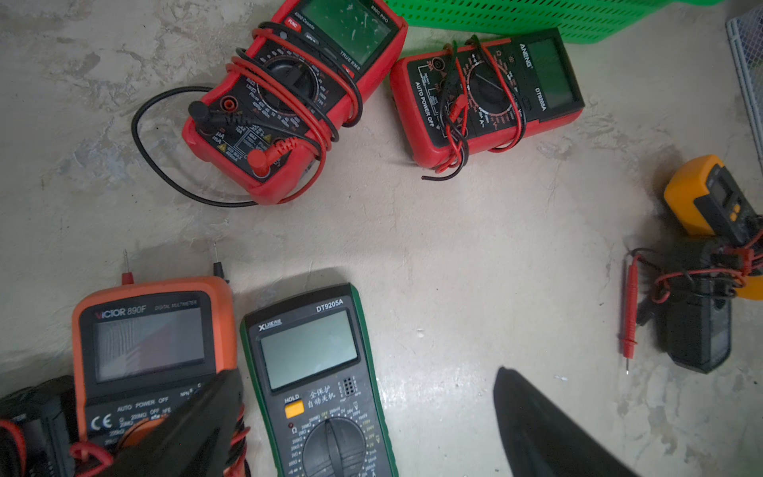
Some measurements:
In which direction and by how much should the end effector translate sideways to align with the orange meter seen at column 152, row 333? Left: 13 centimeters
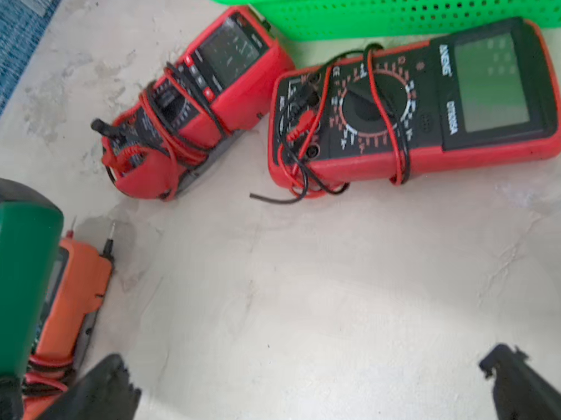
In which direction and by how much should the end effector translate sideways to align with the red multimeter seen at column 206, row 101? Left: 8 centimeters
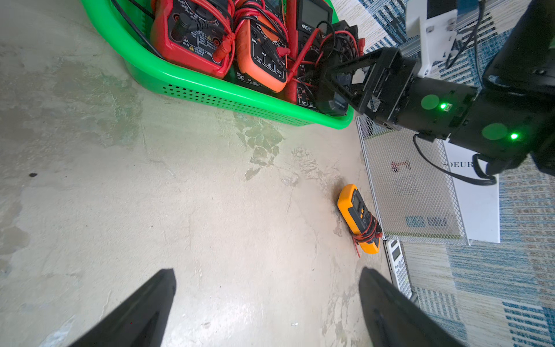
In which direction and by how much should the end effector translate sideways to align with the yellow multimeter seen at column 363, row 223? Right: 20 centimeters
